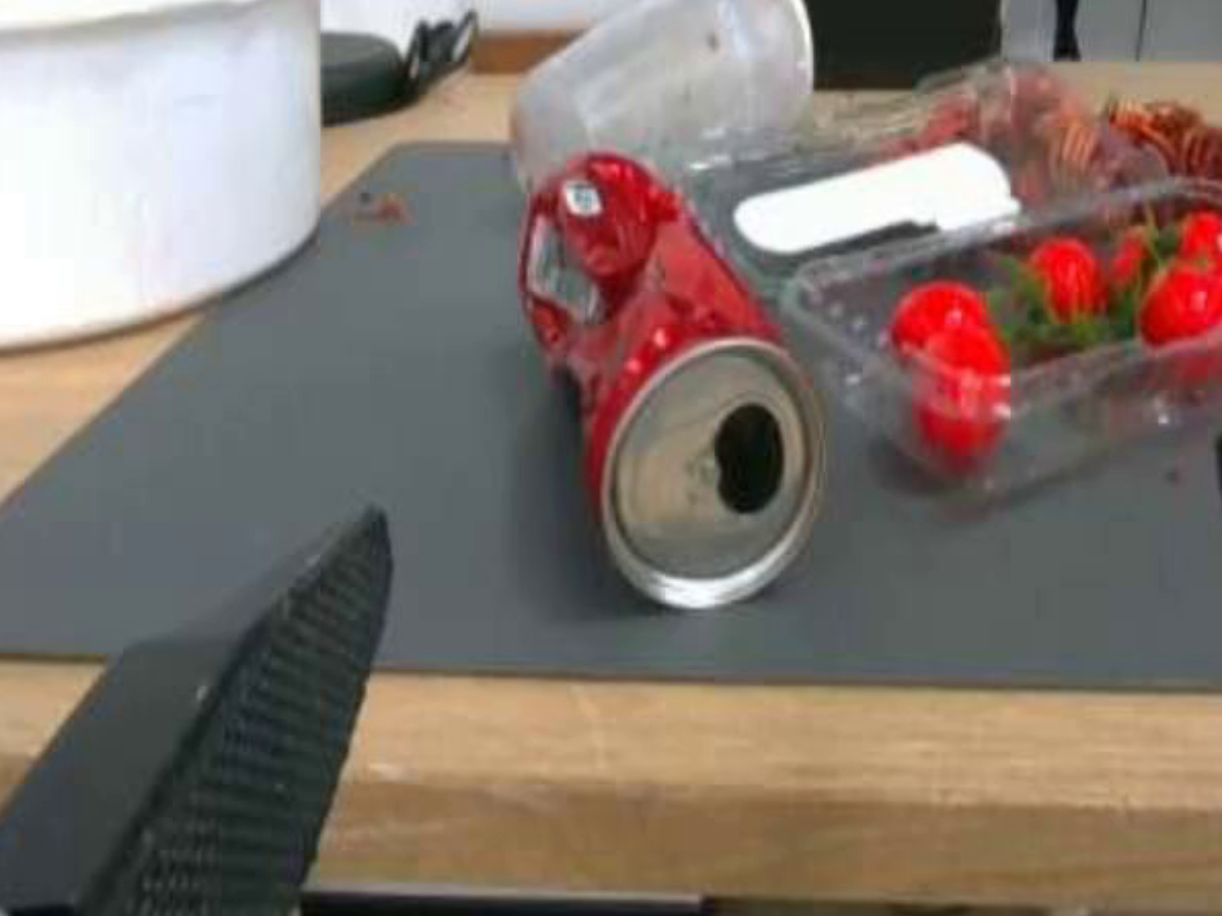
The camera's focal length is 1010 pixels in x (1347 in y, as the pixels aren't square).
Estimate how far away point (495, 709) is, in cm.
21.4
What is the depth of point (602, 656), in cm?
22.6
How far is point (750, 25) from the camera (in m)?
0.481
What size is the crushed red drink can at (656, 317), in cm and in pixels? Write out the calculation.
Real size ≈ 13.2 cm
Edges: (599, 155), (754, 592)
Apparent size = √((754 - 599)² + (592 - 155)²) = 464 px
